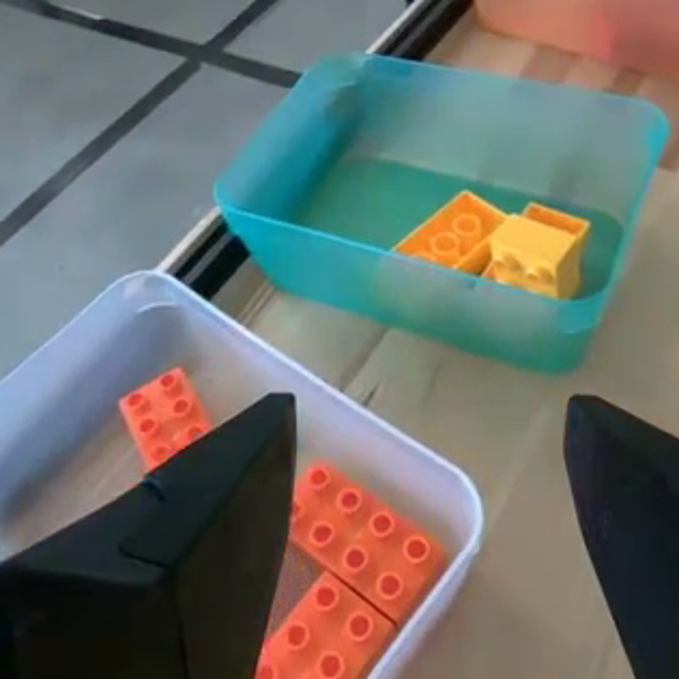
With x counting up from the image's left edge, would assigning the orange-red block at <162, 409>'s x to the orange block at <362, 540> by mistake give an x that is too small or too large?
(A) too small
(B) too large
A
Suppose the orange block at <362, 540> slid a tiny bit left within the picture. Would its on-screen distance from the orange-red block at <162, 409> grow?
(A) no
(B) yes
A
